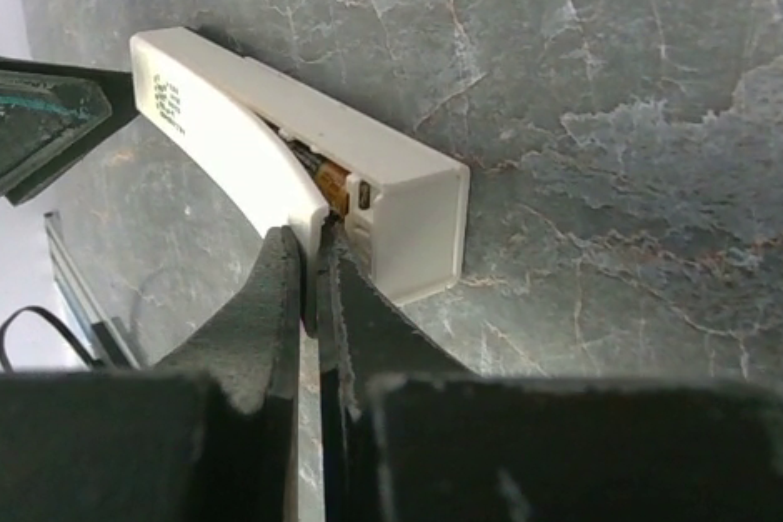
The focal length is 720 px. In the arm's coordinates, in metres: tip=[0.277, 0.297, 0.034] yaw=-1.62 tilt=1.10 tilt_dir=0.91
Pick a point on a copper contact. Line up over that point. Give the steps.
Copper contact: at (335, 187)
Spot straight below the gripper: (425, 209)
Error right in the picture: about 0.000 m
Error up in the picture: about 0.010 m
Picture right, in the arm's axes = (cos(yaw), sin(yaw)) = (cos(-1.62), sin(-1.62)) = (-0.049, -0.999)
Picture up, in the arm's axes = (-sin(yaw), cos(yaw)) = (0.999, -0.049)
Move = error right * picture right + error up * picture up = 0.000 * (-0.049, -0.999) + 0.010 * (0.999, -0.049) = (0.010, 0.000) m
Goal = tip + move = (0.277, 0.297) + (0.010, 0.000) = (0.287, 0.297) m
Distance to move = sqrt(0.010^2 + 0.000^2) = 0.010 m
Already lined up (within 0.02 m)? 0.010 < 0.02, so yes
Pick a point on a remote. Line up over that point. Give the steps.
Remote: at (285, 132)
Spot straight below the gripper: (425, 209)
Error right in the picture: about -0.024 m
Error up in the picture: about 0.016 m
Picture right, in the arm's axes = (cos(yaw), sin(yaw)) = (cos(-1.62), sin(-1.62)) = (-0.049, -0.999)
Picture up, in the arm's axes = (-sin(yaw), cos(yaw)) = (0.999, -0.049)
Move = error right * picture right + error up * picture up = -0.024 * (-0.049, -0.999) + 0.016 * (0.999, -0.049) = (0.017, 0.023) m
Goal = tip + move = (0.277, 0.297) + (0.017, 0.023) = (0.294, 0.320) m
Distance to move = sqrt(0.017^2 + 0.023^2) = 0.029 m
Already lined up (within 0.02 m)? 0.029 >= 0.02, so no
